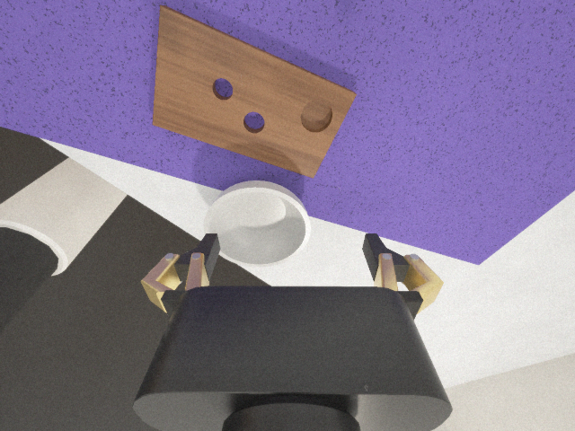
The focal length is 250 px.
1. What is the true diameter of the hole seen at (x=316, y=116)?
1.0 inches
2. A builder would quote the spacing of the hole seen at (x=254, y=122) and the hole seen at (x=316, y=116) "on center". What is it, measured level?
2.0 inches
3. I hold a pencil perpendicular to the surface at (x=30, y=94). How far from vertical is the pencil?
0°
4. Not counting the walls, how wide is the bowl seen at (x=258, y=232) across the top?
3.7 inches
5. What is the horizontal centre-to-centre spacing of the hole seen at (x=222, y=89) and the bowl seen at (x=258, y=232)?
4.8 inches
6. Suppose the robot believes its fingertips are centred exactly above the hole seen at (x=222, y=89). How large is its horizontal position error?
3.4 inches
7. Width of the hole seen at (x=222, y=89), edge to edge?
0.6 inches
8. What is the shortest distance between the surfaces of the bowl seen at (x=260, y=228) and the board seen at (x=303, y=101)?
0.6 inches
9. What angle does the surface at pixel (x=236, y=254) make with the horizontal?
81°
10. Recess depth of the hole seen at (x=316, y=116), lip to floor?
0.3 inches
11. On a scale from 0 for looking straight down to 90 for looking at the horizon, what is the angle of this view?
38°
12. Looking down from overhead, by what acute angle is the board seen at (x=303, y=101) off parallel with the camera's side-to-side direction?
22°
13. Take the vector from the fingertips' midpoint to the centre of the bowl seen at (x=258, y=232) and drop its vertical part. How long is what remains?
2.3 inches
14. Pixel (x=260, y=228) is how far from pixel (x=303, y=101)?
5.6 inches
